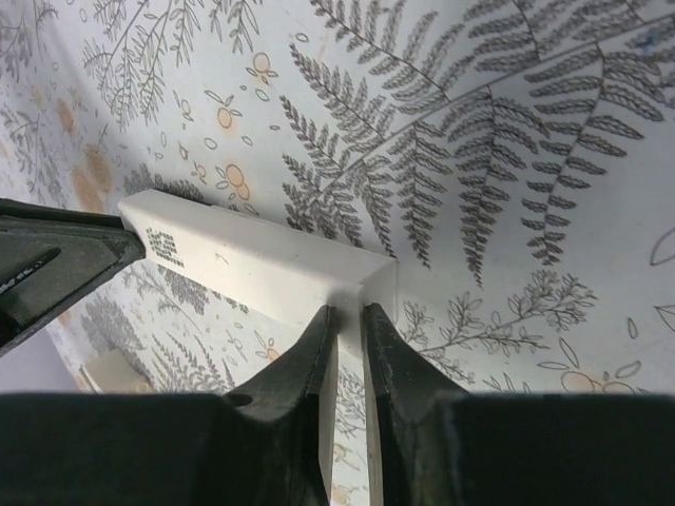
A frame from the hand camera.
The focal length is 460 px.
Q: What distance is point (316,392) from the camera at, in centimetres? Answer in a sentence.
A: In camera coordinates, point (316,392) has a depth of 8.0 cm.
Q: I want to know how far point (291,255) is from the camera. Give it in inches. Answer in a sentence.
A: The camera is separated from point (291,255) by 6.3 in.
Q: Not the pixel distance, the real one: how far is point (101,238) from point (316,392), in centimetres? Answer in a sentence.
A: The straight-line distance between point (101,238) and point (316,392) is 17.8 cm.
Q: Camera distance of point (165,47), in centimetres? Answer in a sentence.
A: Relative to the camera, point (165,47) sits at a depth of 19.2 cm.
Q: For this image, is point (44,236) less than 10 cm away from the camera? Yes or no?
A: no
